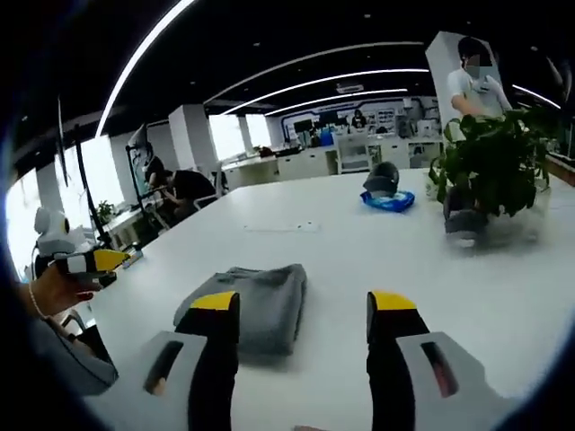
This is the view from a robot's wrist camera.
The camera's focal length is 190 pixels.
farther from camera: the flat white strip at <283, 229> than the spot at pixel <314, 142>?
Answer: no
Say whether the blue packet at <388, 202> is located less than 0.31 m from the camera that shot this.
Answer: no
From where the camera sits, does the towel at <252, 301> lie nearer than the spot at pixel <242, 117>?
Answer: yes
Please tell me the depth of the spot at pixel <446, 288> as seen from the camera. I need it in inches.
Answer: 8.7 in
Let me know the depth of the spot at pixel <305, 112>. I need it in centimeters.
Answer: 585.4 cm
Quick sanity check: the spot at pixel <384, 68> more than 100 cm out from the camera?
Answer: yes
